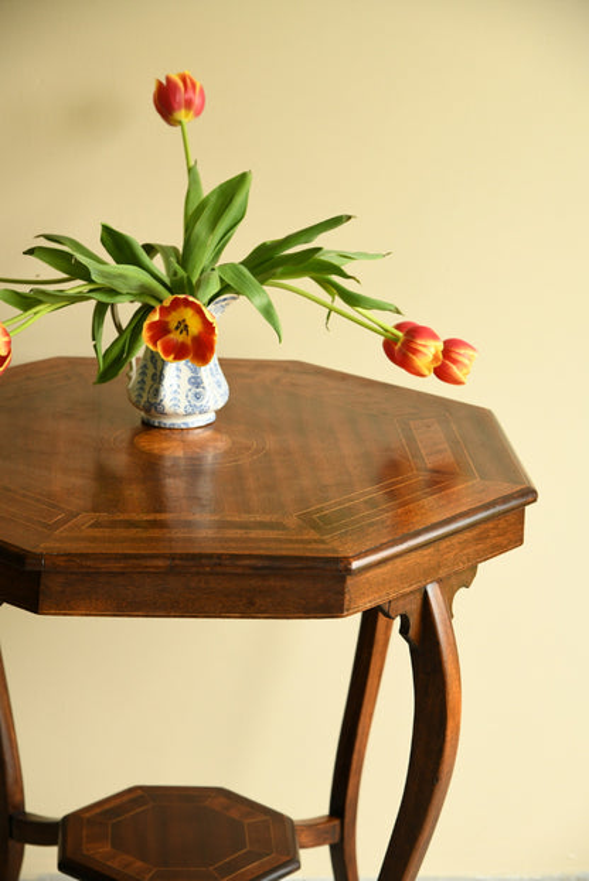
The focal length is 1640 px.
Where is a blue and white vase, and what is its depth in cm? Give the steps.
Location: (179, 386)
Edges: (142, 419), (235, 299)
Span in the image = √((235 − 142)² + (419 − 299)²) = 152 px
True span ≈ 16.7 cm
Distance from the camera = focal length × true span ÷ span in the image = 1640 × 16.7 ÷ 152 = 180.2 cm
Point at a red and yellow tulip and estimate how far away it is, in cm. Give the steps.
Location: (181, 331)
Edges: (147, 316), (215, 345)
Span in the image = √((215 − 147)² + (345 − 316)²) = 74 px
True span ≈ 7.7 cm
Distance from the camera = focal length × true span ÷ span in the image = 1640 × 7.7 ÷ 74 = 170.6 cm
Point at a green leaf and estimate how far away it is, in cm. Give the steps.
Location: (214, 224)
Edges: (187, 272), (244, 171)
Span in the image = √((244 − 187)² + (272 − 171)²) = 116 px
True span ≈ 12.6 cm
Distance from the camera = focal length × true span ÷ span in the image = 1640 × 12.6 ÷ 116 = 178.1 cm
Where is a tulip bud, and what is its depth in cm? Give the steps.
Location: (415, 348)
Edges: (387, 338), (439, 362)
Span in the image = √((439 − 387)² + (362 − 338)²) = 57 px
True span ≈ 6.3 cm
Distance from the camera = focal length × true span ÷ span in the image = 1640 × 6.3 ÷ 57 = 181.3 cm
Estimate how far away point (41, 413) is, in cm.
184.9
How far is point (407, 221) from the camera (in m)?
2.16
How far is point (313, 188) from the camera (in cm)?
213.1
